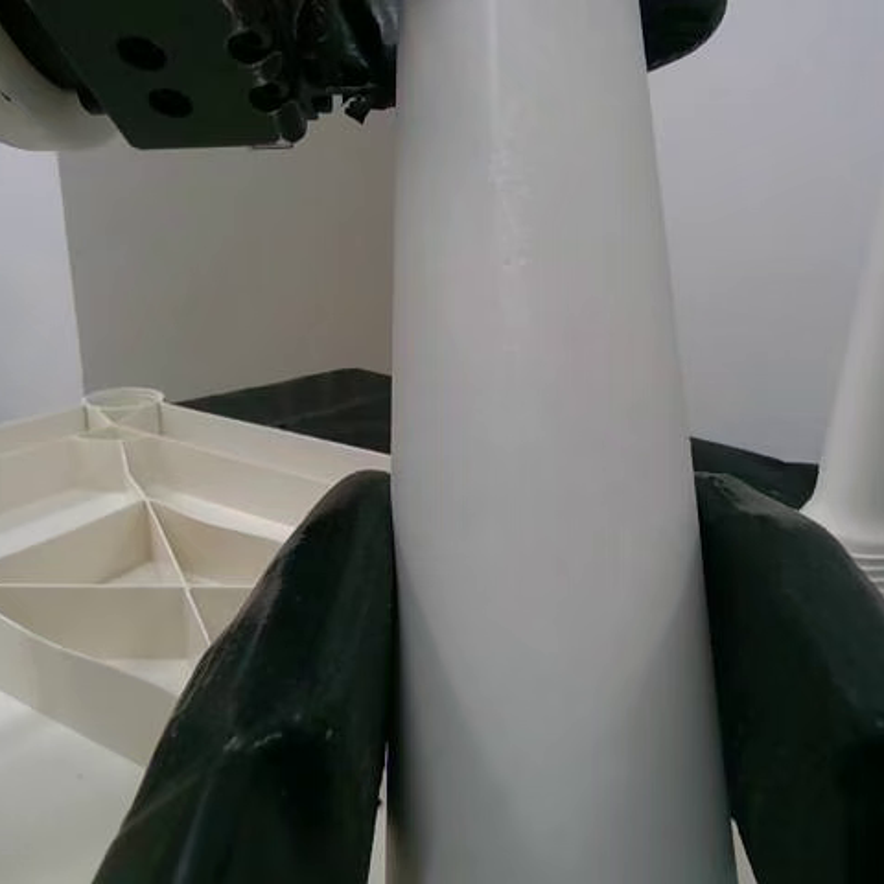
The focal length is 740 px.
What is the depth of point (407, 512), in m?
0.078
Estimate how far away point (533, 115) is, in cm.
8.3
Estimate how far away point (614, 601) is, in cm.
7.0
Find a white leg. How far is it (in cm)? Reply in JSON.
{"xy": [557, 754], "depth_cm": 6.6}
